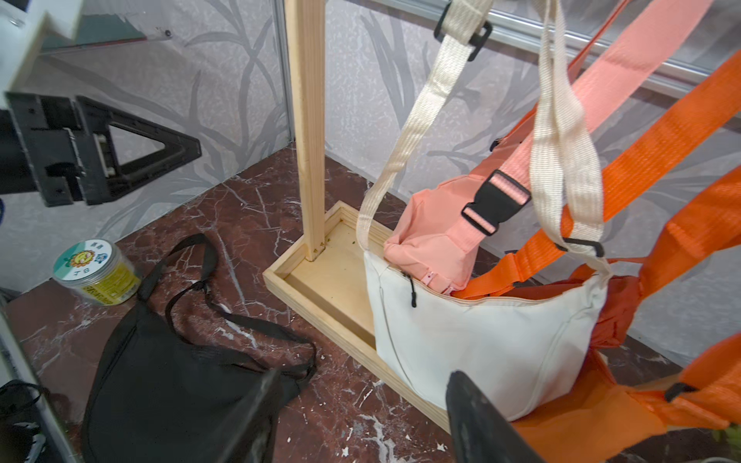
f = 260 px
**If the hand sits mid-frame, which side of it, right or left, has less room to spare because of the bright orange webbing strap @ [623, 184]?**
Right.

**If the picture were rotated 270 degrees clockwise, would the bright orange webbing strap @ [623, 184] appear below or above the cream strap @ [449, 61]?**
Above.

